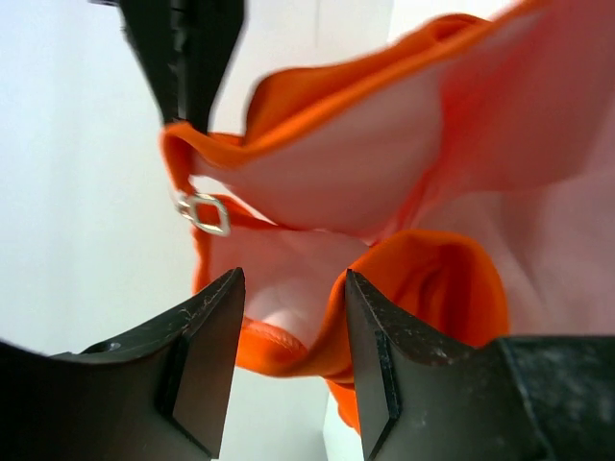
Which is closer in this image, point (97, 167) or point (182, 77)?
point (182, 77)

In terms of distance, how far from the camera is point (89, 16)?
62.9cm

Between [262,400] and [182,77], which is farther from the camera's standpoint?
[262,400]

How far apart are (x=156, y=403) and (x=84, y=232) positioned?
73.3cm

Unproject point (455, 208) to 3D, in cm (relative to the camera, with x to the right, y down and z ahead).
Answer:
(12.0, -1.8, 31.2)

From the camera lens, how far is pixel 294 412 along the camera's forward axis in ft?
2.791

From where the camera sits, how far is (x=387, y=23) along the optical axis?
2.398ft

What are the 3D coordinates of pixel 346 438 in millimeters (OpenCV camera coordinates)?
(62, 368, 662)

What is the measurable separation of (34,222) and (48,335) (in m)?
0.218

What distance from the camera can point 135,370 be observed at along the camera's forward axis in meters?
0.059

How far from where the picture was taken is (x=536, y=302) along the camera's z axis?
0.234 metres

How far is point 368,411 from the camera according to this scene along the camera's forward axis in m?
0.093

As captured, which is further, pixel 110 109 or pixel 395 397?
pixel 110 109

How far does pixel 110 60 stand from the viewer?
648 millimetres

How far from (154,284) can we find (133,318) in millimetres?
79

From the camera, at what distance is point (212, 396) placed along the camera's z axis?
103mm

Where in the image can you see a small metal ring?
(204, 214)

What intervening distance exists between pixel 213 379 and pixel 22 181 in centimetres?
74.0
